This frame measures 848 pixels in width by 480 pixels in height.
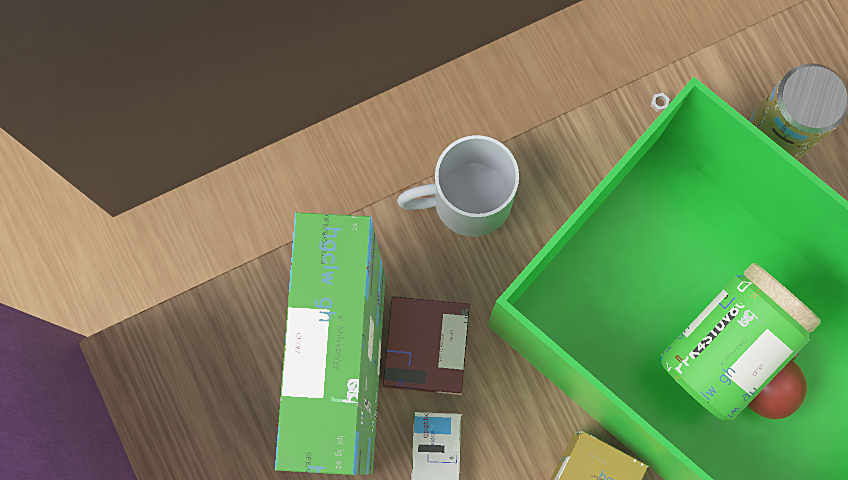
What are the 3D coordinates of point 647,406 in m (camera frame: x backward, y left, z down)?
(-1.152, -0.213, 0.159)

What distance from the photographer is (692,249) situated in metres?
1.18

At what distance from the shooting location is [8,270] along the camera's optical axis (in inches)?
72.68

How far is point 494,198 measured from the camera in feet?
3.90

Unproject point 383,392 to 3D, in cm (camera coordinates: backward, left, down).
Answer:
(-115.9, 3.9, 14.6)

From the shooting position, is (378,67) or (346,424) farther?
(378,67)

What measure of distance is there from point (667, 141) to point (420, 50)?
67.3 cm

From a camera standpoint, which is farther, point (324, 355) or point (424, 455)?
point (424, 455)

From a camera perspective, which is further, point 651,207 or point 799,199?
point 651,207

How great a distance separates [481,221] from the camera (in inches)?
43.94

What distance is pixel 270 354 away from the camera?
116.7 centimetres

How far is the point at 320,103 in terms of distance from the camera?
5.929ft

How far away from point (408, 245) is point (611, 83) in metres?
0.81

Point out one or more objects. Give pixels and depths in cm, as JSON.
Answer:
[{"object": "can", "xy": [802, 108], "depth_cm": 108.3}, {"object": "box", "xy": [331, 347], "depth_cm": 87.7}]

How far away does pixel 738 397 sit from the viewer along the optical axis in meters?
1.05

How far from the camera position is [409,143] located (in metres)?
1.88

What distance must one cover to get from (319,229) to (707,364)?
374 mm

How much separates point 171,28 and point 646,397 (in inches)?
25.63
